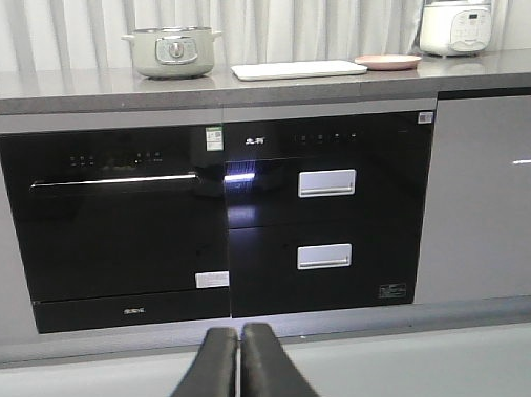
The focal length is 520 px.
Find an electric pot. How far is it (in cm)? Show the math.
Pixel: (166, 52)
Edges: (132, 52), (213, 52)
Span in pixels = 213 - 132 = 81 px
Real span ~ 23.6 cm
Distance from the camera = focal length * real span / span in pixels = 520 * 23.6 / 81 = 151.5 cm
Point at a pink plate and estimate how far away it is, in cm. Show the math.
Pixel: (387, 62)
Edges: (355, 62), (418, 62)
Span in pixels = 418 - 355 = 63 px
Real span ~ 18.3 cm
Distance from the camera = focal length * real span / span in pixels = 520 * 18.3 / 63 = 151.0 cm
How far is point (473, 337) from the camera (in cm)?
166.7
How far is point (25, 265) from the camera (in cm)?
147.8
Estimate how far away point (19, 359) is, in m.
1.616
